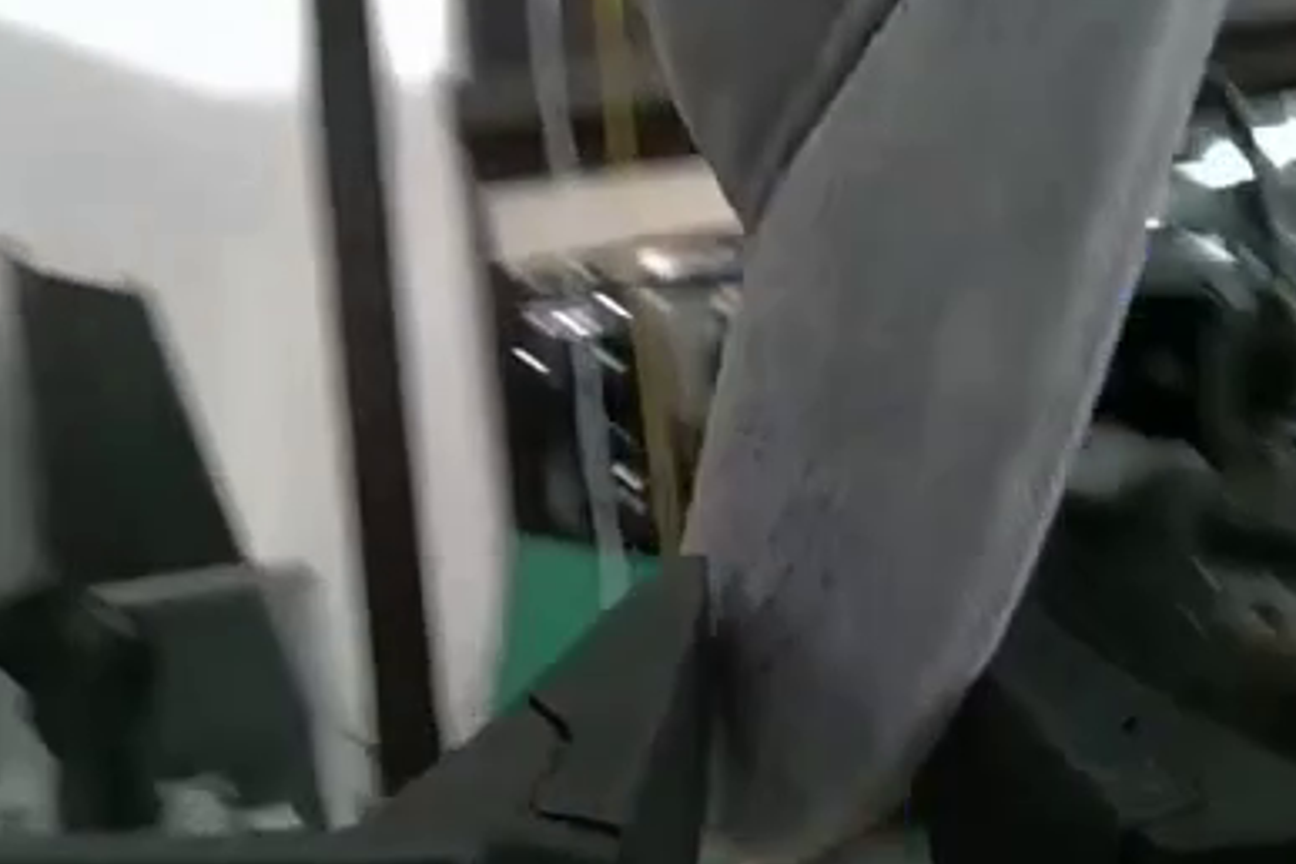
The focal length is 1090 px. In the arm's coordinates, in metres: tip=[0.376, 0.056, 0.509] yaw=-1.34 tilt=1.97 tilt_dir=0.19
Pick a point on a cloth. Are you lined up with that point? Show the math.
Cloth: at (842, 544)
Going straight down, the gripper lands at: (815, 592)
Error right in the picture ≈ 0.002 m
Error up in the picture ≈ -0.013 m, ignoring height (the point only appears above the landing spot because of the viewpoint)
Picture right, in the arm's axes = (cos(yaw), sin(yaw)) = (cos(-1.34), sin(-1.34)) = (0.229, -0.973)
Picture up, in the arm's axes = (-sin(yaw), cos(yaw)) = (0.973, 0.229)
Move = error right * picture right + error up * picture up = 0.002 * (0.229, -0.973) + (-0.013) * (0.973, 0.229) = (-0.012, -0.005) m
New position = tip + move = (0.376, 0.056) + (-0.012, -0.005) = (0.364, 0.051) m
Length of the move = sqrt((-0.012)^2 + (-0.005)^2) = 0.013 m
Lined up (within 0.02 m)? 0.013 < 0.02, so yes
